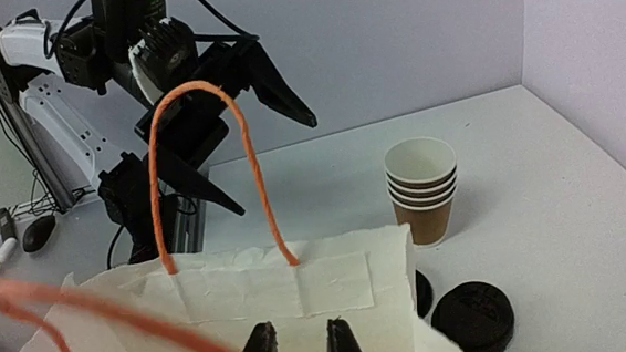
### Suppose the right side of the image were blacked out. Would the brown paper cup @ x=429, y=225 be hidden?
yes

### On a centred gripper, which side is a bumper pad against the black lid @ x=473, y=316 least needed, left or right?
left

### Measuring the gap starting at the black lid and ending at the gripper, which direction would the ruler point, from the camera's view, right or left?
left

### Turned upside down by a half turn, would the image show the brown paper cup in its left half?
yes

